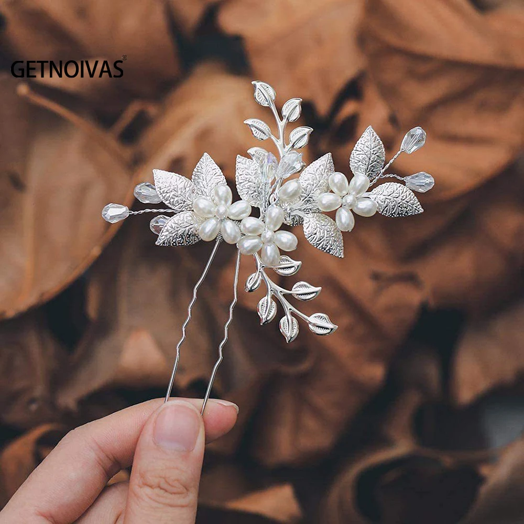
distance from camera to the metal wire tine at <225, 333> (inches)	10.6
dist the clear crystal bead at <419, 182> to the metal wire tine at <225, 333> (inches)	2.9
the leaf-shaped metal charm at <368, 154> / the pearl flower at <347, 199> distance (inches)	0.6
the leaf-shaped metal charm at <368, 154>/the point at <267, 359> closer to camera	leaf-shaped metal charm at <368, 154>
camera depth of the clear crystal bead at <419, 182> (inches)	10.0
distance camera to the point at <270, 189> (inches)	10.0
nearest to cam (the point at <457, 295>|the pearl flower at <347, 199>)	pearl flower at <347, 199>
